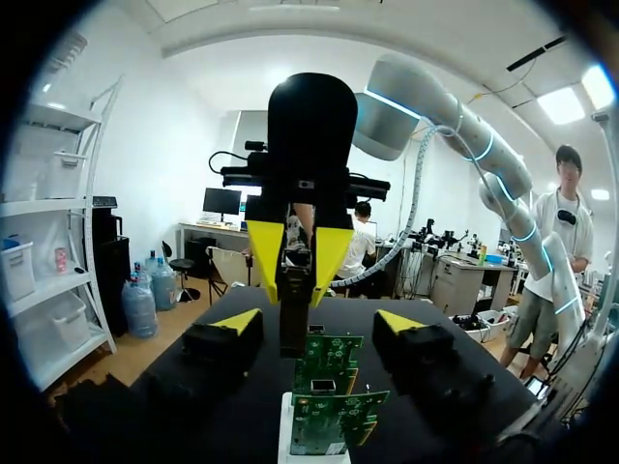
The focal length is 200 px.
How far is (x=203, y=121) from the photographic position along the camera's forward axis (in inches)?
89.24

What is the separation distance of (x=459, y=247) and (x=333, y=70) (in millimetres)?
2931

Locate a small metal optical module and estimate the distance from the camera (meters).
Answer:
(293, 311), 0.117 meters

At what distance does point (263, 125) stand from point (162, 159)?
164.9 cm

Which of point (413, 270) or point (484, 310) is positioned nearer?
point (484, 310)

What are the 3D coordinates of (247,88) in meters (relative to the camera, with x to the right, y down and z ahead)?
(-0.952, -1.989, 2.079)

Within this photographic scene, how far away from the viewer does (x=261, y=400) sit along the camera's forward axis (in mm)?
209

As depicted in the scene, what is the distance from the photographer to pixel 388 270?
264.1 centimetres

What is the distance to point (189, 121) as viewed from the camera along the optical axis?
1940 mm

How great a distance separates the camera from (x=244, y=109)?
265.5cm

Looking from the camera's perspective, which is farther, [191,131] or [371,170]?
[371,170]

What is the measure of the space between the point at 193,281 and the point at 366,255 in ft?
7.001

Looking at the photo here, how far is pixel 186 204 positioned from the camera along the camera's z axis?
2309 millimetres

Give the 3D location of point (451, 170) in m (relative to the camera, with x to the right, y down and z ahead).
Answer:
(2.139, -1.059, 2.642)

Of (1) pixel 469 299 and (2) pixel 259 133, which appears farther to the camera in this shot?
(2) pixel 259 133

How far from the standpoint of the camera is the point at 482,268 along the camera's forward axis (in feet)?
4.885

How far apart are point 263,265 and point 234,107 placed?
345.9 cm

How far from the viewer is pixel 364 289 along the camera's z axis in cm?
216.4
